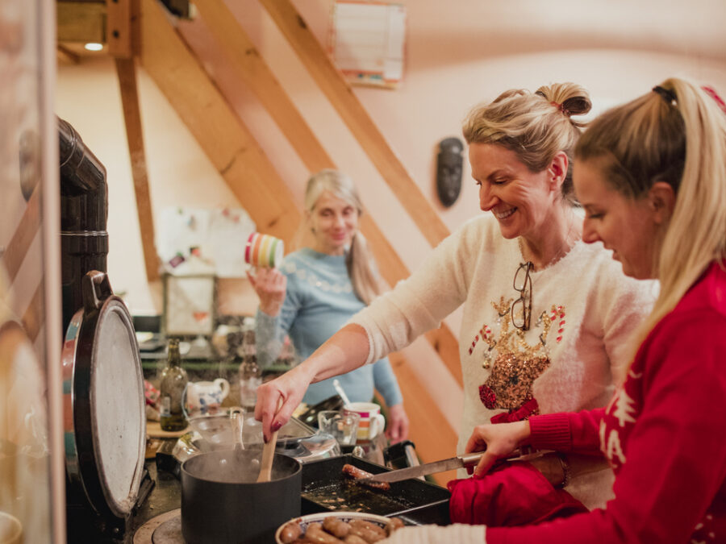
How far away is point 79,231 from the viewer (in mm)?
1275

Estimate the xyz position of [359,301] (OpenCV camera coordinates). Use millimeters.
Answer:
(-17, 136, 3129)

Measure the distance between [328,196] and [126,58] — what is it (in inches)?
56.6

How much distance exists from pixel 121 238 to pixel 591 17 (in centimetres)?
328

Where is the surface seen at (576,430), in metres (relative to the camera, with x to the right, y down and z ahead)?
(0.40, 0.30, 1.30)

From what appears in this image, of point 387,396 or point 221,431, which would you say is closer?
point 221,431

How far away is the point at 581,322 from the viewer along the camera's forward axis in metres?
1.45

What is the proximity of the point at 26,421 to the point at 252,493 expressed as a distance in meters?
0.40

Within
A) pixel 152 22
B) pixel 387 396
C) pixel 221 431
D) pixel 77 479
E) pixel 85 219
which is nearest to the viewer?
pixel 77 479

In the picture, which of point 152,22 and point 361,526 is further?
point 152,22

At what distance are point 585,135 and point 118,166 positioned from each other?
12.9 feet

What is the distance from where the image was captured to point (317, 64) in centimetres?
378

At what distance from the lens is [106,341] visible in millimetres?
1168

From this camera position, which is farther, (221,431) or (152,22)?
(152,22)

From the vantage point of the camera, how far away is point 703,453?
30.7 inches

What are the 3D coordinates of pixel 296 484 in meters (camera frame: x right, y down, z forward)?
(-0.10, 0.33, 1.07)

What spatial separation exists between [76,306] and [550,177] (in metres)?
1.00

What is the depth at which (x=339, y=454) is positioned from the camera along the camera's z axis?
5.01ft

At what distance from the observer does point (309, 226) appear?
331cm

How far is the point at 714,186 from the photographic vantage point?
85 centimetres

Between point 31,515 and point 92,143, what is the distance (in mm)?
4105

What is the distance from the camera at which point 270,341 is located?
2.96 m

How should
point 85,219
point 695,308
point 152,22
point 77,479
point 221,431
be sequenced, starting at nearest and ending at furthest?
1. point 695,308
2. point 77,479
3. point 85,219
4. point 221,431
5. point 152,22
